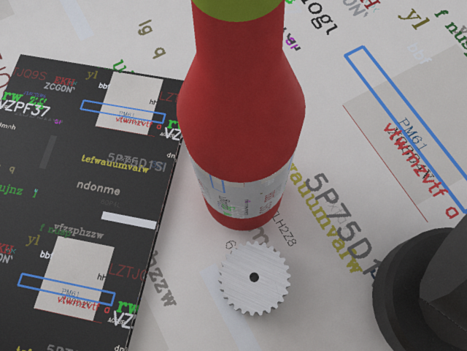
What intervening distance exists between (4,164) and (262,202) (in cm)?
21.2

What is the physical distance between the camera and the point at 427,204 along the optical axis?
0.318m

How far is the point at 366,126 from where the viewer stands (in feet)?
1.118

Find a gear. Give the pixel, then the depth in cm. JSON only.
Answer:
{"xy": [255, 266], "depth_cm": 28.3}

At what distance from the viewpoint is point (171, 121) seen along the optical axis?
336 mm

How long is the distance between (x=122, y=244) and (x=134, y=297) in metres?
0.039

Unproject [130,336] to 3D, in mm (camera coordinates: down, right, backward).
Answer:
(111, -71, -292)

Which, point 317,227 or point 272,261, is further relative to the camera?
point 317,227

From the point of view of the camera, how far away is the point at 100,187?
31.9 cm

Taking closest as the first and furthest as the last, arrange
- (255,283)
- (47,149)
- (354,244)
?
(255,283), (354,244), (47,149)

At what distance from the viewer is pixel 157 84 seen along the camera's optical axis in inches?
13.68

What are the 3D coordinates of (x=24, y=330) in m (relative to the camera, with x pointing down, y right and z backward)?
(0.106, -0.143, -0.287)

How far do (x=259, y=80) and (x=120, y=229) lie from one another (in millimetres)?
198

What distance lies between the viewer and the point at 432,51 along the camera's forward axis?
1.188 feet

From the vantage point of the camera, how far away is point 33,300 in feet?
0.961

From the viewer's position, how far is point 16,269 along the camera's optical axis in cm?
30.1

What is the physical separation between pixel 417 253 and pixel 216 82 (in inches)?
7.61

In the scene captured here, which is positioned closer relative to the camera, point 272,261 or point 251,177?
point 251,177
